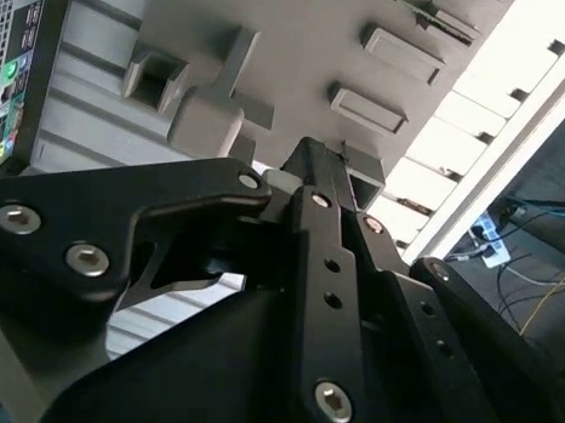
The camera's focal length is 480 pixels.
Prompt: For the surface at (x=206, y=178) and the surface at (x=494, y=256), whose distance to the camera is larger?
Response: surface at (x=494, y=256)

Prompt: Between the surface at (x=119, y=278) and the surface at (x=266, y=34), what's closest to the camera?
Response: surface at (x=119, y=278)

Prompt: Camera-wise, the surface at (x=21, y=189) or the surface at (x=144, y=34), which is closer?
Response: surface at (x=21, y=189)

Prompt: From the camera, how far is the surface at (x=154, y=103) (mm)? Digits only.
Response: 327

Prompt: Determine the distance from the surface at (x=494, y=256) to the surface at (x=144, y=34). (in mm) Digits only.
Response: 1357

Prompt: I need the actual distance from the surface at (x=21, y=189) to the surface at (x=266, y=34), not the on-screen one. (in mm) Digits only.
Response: 278

